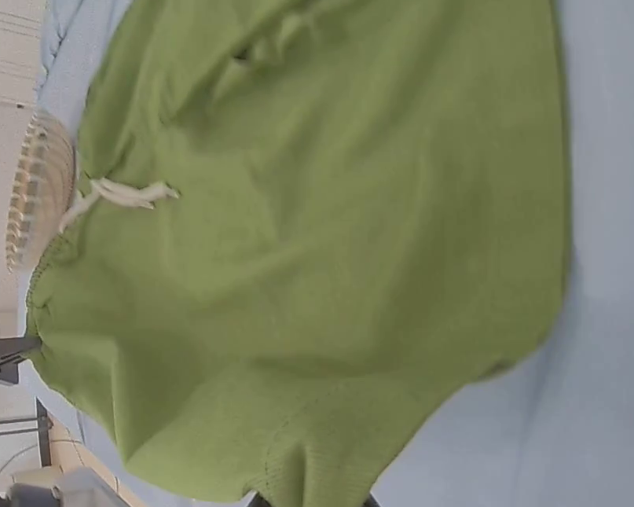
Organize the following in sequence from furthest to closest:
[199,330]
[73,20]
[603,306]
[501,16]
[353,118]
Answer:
[73,20]
[199,330]
[353,118]
[501,16]
[603,306]

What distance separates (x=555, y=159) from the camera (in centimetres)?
11.9

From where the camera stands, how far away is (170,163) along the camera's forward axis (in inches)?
10.57

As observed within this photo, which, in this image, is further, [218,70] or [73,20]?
[73,20]

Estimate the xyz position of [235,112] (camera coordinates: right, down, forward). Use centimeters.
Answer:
(-4.7, -8.2, 22.9)

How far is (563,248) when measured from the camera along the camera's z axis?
11.6 cm

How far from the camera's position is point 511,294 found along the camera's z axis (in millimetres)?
124

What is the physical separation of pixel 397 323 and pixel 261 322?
0.077 m

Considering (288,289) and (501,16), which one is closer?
(501,16)

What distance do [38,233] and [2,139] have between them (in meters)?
2.542

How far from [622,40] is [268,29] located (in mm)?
165

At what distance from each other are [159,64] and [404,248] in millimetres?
249

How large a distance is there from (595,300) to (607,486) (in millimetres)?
58

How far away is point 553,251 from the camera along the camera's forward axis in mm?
117

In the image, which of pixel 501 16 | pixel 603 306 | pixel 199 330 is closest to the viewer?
pixel 603 306

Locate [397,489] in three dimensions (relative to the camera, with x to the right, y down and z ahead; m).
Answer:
(0.034, 0.097, 0.152)

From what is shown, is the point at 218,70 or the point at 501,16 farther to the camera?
the point at 218,70

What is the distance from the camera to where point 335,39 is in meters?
0.182

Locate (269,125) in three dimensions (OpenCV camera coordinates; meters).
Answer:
(-0.024, -0.066, 0.205)

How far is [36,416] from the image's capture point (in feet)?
9.557

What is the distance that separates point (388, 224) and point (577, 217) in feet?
0.215

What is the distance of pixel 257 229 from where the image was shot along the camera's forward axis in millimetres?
203

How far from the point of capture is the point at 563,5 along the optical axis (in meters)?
0.120
